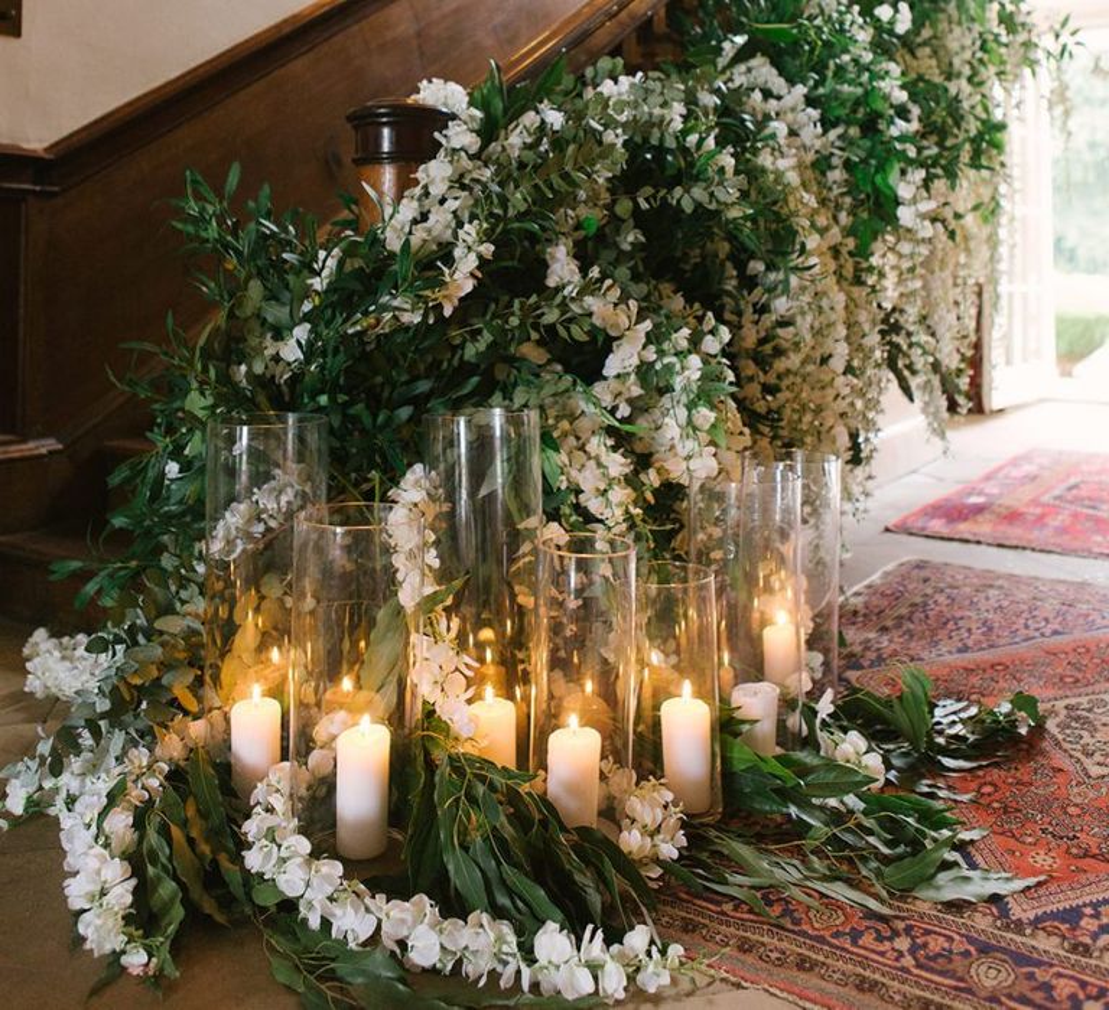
Could you tell me whether the white pillar candle at (x=361, y=789) would fit into a gap 0.03 m wide?
No

What's the wooden newel post's width?
roughly 0.2 m

distance from the glass cylinder vase at (x=256, y=573) to the green leaf on rug at (x=971, y=885)?
The distance is about 0.9 m.

Determine whether the glass cylinder vase at (x=256, y=573) or the green leaf on rug at (x=971, y=885) is larger by longest dimension.
The glass cylinder vase, by longest dimension.

In this image, is the green leaf on rug at (x=971, y=885) narrower than 0.02 m?
No

